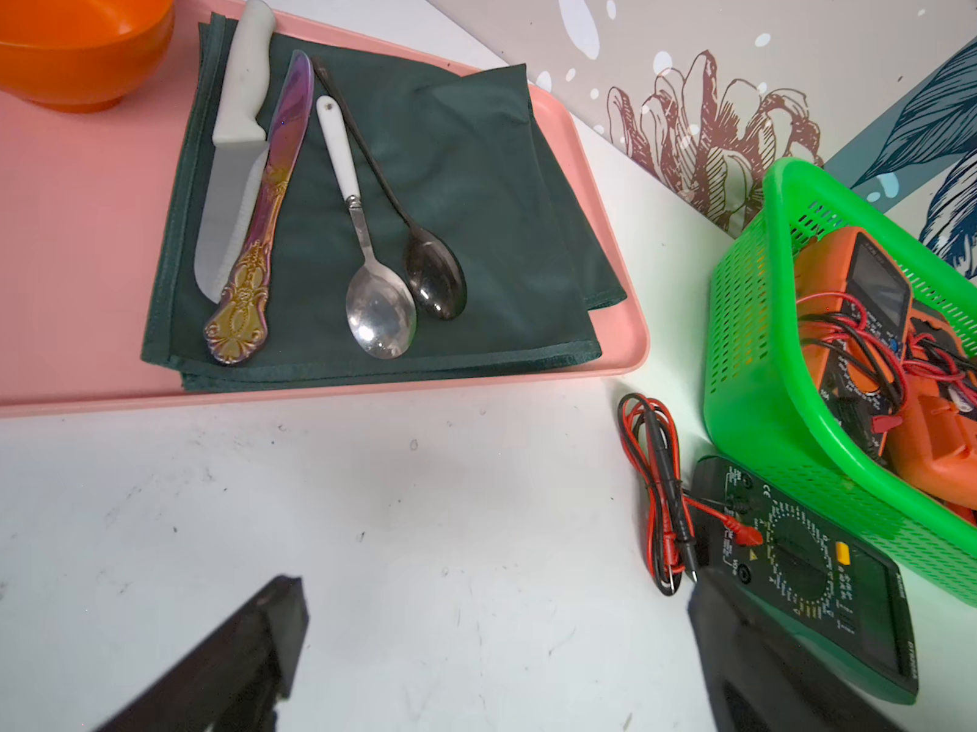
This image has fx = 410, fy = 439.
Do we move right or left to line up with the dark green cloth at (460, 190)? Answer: left
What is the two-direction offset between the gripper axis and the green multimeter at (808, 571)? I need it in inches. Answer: right by 7.6 in and down by 5.5 in
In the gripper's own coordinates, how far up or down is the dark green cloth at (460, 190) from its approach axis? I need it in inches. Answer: up by 2.2 in
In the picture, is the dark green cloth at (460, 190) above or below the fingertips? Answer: above
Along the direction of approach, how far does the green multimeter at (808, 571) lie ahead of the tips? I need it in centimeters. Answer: approximately 11.0 cm
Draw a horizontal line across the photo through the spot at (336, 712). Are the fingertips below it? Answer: no
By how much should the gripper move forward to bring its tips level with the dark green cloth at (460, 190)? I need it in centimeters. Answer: approximately 24.7 cm
